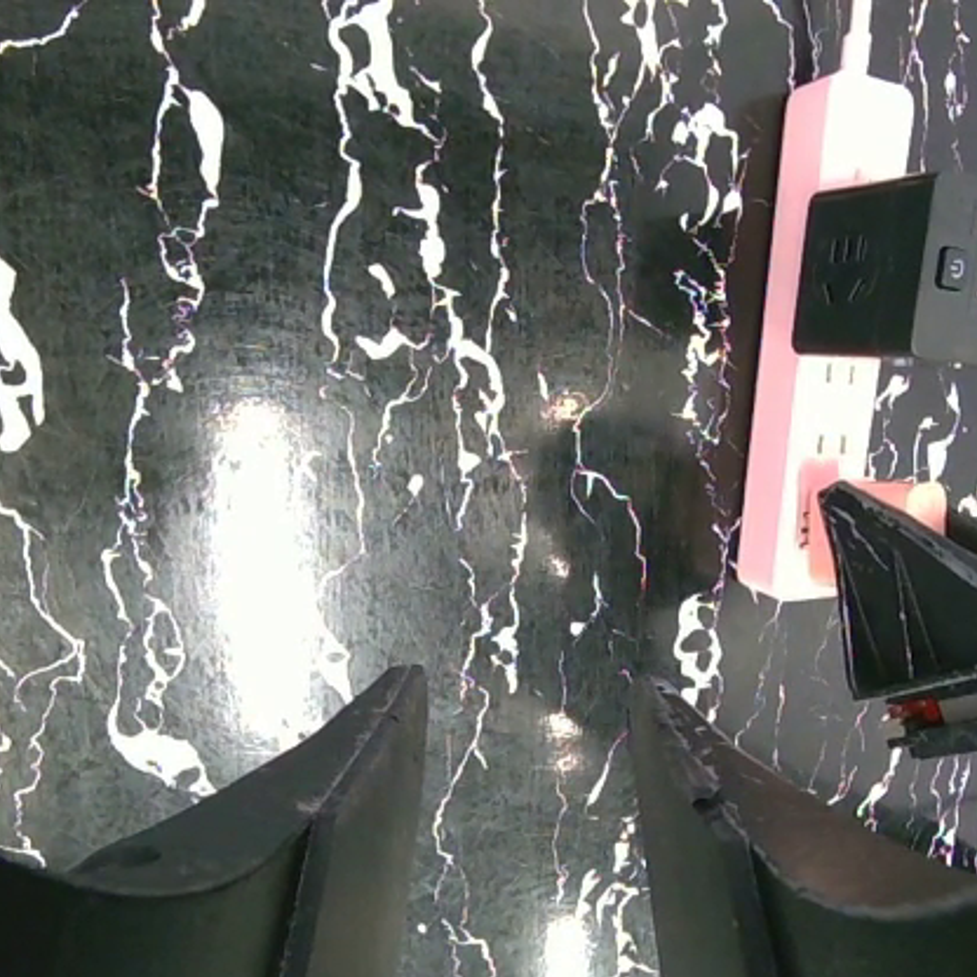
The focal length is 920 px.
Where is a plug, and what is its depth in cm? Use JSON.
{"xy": [921, 264], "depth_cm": 29.2}
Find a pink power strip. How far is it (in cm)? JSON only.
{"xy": [849, 123], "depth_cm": 34.1}
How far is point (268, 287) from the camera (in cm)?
28.0
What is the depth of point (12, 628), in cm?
26.6
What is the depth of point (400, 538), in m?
0.319
